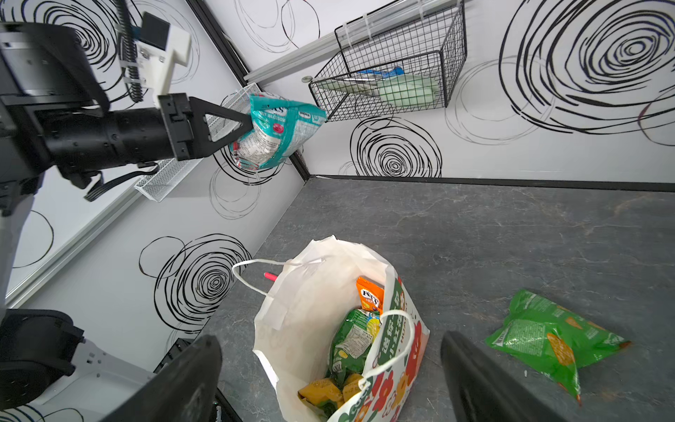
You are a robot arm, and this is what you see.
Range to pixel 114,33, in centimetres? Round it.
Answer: 58
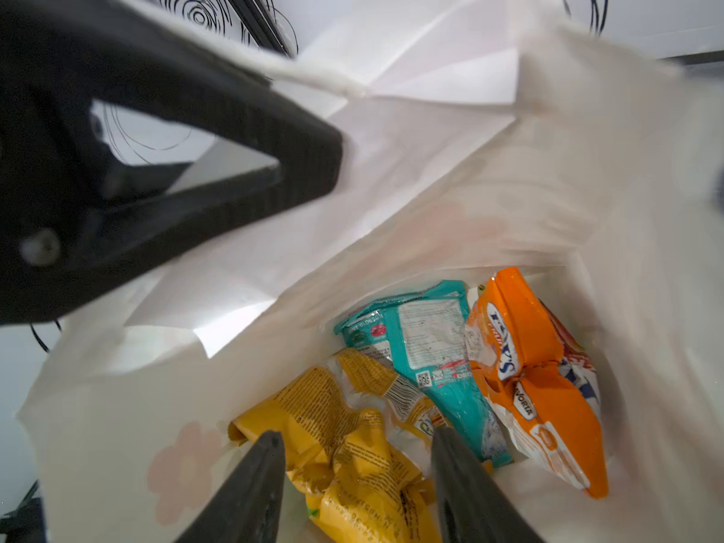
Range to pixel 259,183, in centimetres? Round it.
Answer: 7
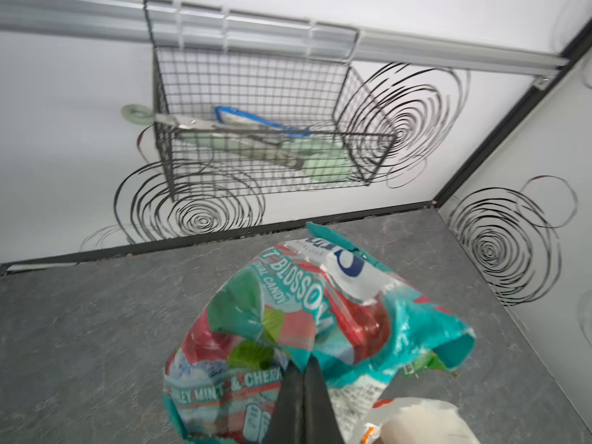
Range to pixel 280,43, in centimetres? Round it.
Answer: 33
